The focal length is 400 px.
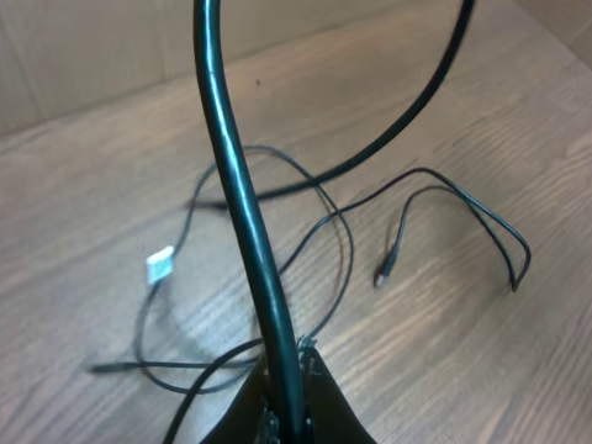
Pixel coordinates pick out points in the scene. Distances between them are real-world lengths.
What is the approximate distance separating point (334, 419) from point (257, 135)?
1.551 feet

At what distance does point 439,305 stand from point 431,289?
2.0 cm

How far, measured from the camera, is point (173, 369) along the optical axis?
365 mm

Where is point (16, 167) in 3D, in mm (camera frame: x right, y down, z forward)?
(-293, -57, 416)

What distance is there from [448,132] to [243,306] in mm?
401

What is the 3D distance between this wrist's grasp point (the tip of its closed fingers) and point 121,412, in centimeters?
31.5

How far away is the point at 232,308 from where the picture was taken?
403 millimetres

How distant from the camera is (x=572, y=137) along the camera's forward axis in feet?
2.169

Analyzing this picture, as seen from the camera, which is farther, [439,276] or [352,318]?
[439,276]

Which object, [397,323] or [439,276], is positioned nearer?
[397,323]

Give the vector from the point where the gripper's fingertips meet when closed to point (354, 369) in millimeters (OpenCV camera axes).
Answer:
(60, 115, 309)

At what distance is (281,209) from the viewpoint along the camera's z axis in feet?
1.536

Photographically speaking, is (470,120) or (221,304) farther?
(470,120)

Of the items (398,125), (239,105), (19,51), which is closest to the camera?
(19,51)

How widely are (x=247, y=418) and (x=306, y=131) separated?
0.493 m

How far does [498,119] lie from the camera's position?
2.084 feet

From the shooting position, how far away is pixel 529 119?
65.4cm

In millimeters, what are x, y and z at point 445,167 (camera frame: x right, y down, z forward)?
(209, -77, 560)

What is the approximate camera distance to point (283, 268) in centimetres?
43.5

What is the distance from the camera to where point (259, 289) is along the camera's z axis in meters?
0.074

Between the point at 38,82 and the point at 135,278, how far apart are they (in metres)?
0.225

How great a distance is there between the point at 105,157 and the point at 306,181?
0.759 ft

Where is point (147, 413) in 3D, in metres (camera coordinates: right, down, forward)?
(-0.129, 0.166, 0.345)

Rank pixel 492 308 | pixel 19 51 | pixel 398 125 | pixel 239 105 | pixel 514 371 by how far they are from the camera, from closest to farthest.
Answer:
pixel 19 51, pixel 514 371, pixel 492 308, pixel 239 105, pixel 398 125

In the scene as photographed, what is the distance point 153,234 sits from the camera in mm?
418

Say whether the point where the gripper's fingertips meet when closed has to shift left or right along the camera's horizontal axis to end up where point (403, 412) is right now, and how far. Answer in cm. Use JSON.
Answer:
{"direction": "right", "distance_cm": 10.8}

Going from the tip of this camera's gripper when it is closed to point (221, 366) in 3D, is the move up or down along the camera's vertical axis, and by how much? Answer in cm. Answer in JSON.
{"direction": "down", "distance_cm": 10.2}
